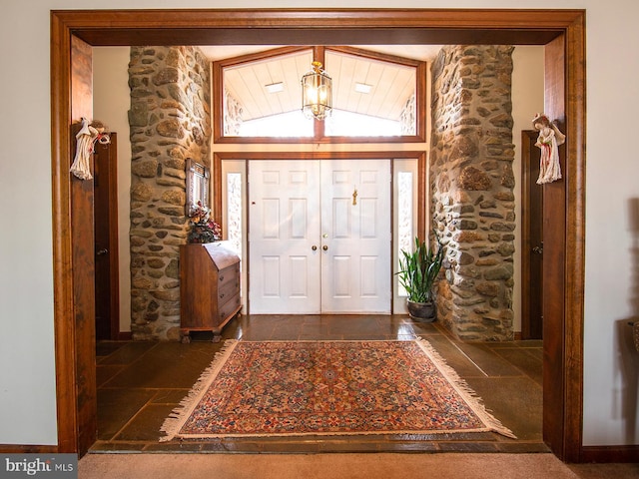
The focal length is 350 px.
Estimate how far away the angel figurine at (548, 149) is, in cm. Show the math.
Endpoints: (544, 114), (549, 183)
Physical size ≈ 31.3 cm
Size in the image = sqrt((549 - 544)^2 + (183 - 114)^2) = 69 px
Distance from the camera = focal length * physical size / size in the image = 350 * 31.3 / 69 = 158.8 cm
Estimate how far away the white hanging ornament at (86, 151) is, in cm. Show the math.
Endpoints: (98, 122), (79, 179)
Physical size ≈ 27.7 cm
Size in the image = sqrt((98 - 79)^2 + (179 - 122)^2) = 60 px
Distance from the camera = focal length * physical size / size in the image = 350 * 27.7 / 60 = 161.6 cm
